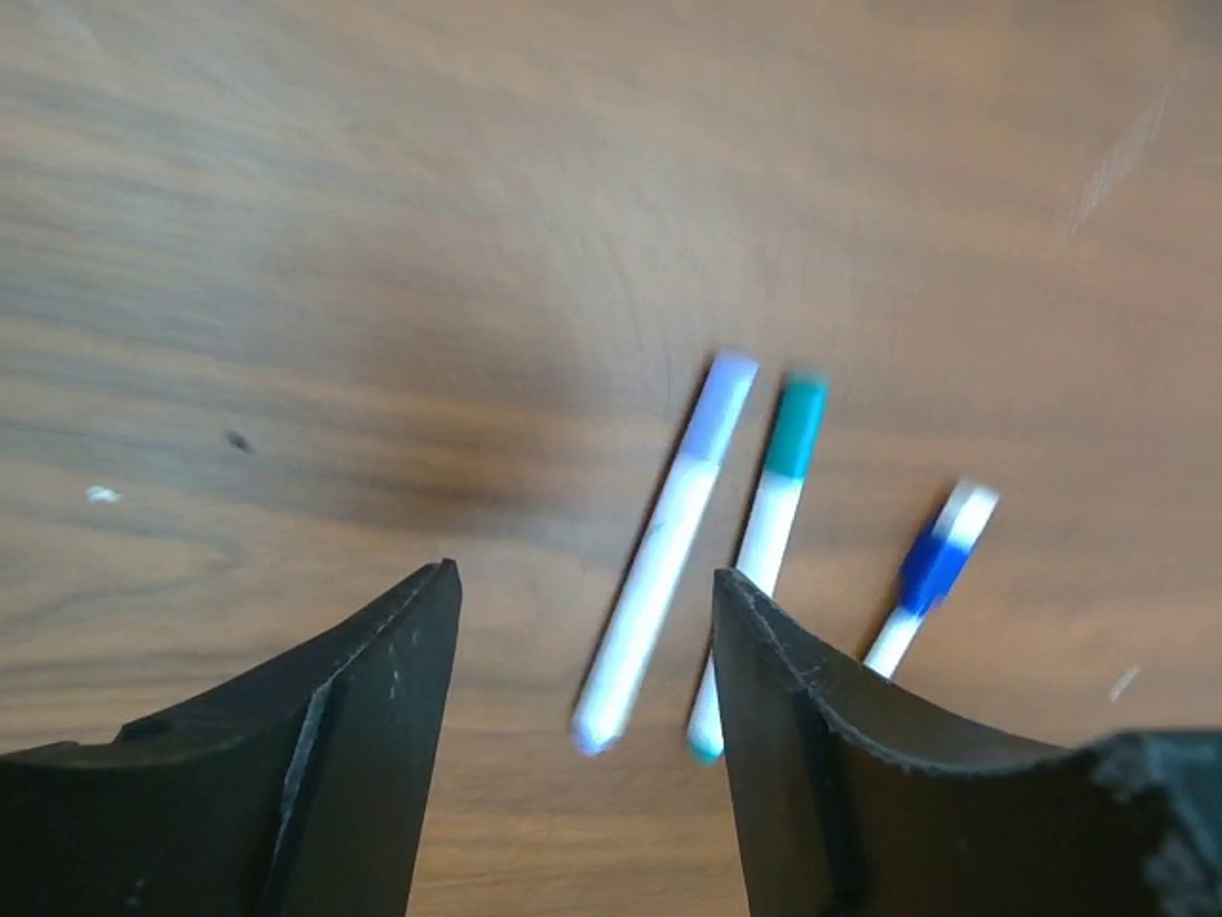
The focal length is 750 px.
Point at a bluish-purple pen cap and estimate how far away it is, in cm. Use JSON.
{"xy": [732, 373], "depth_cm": 20.9}
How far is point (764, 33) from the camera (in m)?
0.19
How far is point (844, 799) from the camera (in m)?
0.06
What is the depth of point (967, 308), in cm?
22.9
